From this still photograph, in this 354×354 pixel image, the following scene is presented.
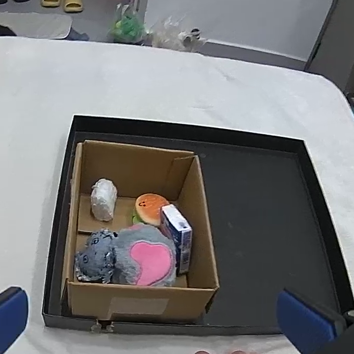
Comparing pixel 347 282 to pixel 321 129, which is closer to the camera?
pixel 347 282

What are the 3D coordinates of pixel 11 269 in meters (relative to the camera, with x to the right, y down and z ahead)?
(-0.201, 0.112, 0.434)

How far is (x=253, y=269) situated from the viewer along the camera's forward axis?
511 millimetres

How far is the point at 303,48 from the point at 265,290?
1.709 m

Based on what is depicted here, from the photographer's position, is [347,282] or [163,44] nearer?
[347,282]

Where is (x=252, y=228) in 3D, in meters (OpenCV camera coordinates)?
(0.110, 0.075, 0.559)

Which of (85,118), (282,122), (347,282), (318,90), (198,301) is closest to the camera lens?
(198,301)

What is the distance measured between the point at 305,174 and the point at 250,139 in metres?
0.114

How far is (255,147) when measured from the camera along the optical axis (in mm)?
679

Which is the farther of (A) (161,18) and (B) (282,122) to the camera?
(A) (161,18)

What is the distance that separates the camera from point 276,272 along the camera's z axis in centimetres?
51.4

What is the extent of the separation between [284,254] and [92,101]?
16.85 inches

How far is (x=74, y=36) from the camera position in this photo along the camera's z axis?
5.641 ft

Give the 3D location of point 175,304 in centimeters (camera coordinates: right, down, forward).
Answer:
(-0.1, 13.0, 38.2)

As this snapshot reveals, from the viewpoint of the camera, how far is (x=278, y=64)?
6.272ft

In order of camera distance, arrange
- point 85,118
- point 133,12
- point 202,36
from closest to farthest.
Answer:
point 85,118
point 133,12
point 202,36

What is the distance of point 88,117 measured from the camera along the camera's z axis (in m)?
0.608

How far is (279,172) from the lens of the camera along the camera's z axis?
0.652 meters

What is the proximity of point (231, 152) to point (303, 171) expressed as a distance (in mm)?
132

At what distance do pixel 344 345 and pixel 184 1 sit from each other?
5.878ft

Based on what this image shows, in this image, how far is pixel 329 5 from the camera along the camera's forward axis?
1.703 meters

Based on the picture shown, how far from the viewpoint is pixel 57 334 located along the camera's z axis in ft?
1.311

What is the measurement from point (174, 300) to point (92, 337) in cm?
11.5
